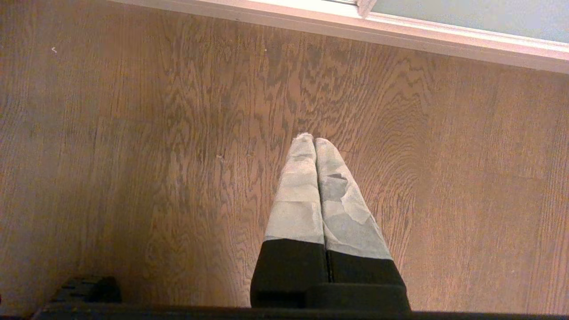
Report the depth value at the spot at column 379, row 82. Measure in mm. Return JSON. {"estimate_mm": 557}
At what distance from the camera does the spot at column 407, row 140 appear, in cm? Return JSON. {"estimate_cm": 56.4}
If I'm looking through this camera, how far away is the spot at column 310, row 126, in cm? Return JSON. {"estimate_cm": 55.7}
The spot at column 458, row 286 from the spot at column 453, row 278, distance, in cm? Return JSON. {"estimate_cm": 2.0}
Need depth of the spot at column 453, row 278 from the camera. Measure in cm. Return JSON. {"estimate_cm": 58.4}
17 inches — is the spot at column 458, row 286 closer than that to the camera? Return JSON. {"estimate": false}
